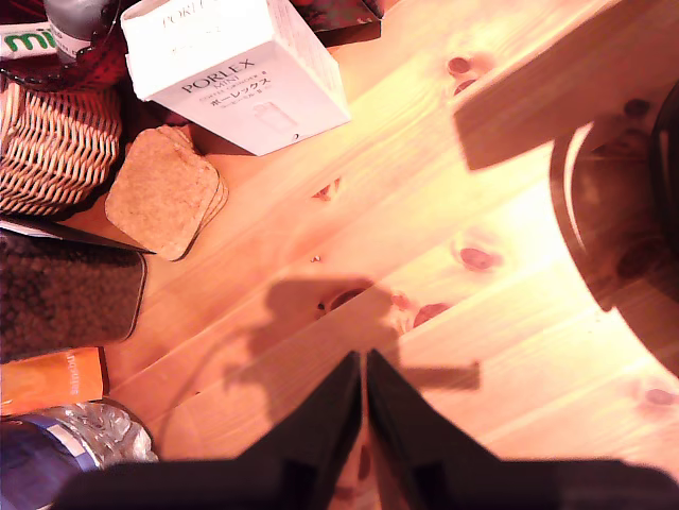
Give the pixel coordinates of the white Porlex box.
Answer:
(233, 66)

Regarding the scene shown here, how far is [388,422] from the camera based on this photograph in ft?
0.301

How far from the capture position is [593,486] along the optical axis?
5.3 centimetres

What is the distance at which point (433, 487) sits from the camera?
6.1cm

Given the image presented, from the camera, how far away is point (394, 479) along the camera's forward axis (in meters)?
0.090

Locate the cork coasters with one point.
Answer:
(161, 191)

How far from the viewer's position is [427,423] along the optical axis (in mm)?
90

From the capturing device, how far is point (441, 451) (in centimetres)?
8.1

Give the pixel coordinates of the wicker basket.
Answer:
[48, 142]

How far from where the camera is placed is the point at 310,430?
88 millimetres

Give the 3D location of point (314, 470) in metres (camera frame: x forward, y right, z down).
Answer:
(0.072, -0.004, 0.032)

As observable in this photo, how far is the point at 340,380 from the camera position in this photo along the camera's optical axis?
0.110 metres

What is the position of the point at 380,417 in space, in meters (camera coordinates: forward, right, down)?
(0.099, 0.008, 0.034)

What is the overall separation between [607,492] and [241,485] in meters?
0.040
